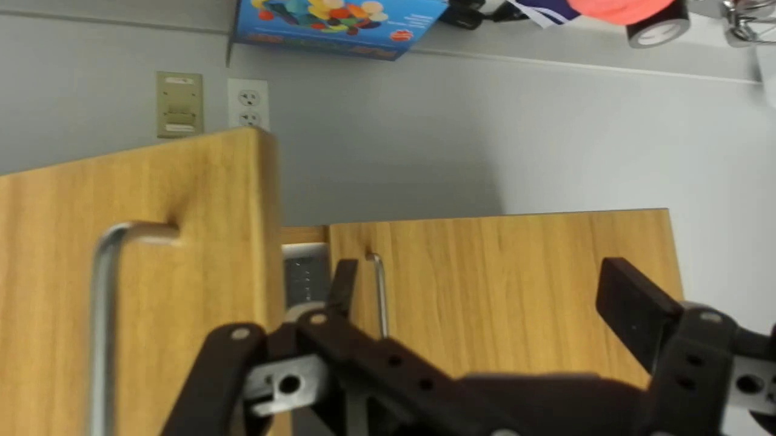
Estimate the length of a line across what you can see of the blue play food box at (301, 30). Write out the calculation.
Real span ≈ 29.8 cm
Edge pixels: (234, 30), (425, 30)
Span in the image = 425 - 234 = 191 px
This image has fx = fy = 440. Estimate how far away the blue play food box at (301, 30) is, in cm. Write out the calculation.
Depth = focal length · real span / span in the image = 440 · 29.8 / 191 = 68.6 cm
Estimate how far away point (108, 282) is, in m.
0.14
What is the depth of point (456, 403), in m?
0.08
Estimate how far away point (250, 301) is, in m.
0.16
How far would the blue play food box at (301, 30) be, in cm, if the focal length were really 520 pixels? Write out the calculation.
Depth = focal length · real span / span in the image = 520 · 29.8 / 191 = 81.1 cm
